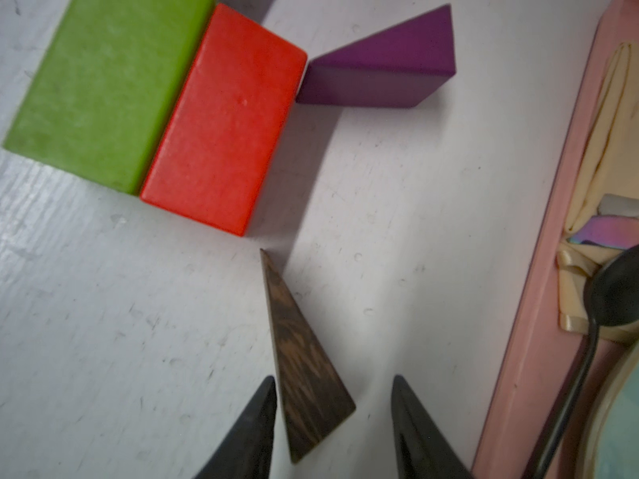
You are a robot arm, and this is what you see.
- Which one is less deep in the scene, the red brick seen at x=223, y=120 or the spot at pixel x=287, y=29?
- the red brick seen at x=223, y=120
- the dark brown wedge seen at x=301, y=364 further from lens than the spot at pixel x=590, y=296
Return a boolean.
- false
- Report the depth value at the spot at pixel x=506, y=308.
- about 14.4 centimeters
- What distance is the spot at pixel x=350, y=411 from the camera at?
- about 9.1 centimeters
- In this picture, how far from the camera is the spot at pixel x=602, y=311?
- about 14.7 centimeters
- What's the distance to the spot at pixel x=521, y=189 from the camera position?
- about 14.6 centimeters
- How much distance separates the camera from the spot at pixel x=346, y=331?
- about 12.1 centimeters
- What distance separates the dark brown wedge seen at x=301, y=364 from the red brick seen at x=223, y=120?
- about 7.3 centimeters
